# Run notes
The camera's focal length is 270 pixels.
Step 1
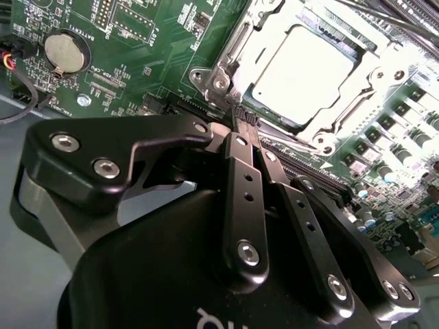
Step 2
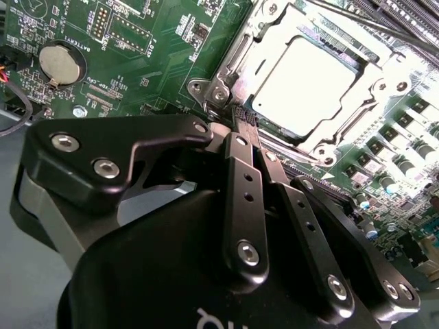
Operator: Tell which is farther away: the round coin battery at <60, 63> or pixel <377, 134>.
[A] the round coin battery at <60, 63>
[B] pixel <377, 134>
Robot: B
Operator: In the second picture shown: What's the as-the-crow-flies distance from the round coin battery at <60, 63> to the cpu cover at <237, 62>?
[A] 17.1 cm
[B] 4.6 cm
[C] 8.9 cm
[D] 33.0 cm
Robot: C
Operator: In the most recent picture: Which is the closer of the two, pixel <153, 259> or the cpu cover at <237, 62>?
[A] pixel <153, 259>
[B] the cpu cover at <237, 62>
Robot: A
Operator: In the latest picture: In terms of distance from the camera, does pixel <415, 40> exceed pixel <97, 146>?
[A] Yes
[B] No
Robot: A
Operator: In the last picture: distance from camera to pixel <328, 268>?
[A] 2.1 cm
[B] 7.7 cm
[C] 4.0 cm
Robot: B
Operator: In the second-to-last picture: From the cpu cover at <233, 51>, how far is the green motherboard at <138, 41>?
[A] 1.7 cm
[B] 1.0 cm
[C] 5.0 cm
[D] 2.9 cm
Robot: C
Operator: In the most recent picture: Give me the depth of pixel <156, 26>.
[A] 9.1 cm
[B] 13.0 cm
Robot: B
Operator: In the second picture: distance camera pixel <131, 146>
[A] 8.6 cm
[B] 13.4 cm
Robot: A
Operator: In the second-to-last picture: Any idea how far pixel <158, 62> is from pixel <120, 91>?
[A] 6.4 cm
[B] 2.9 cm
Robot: B
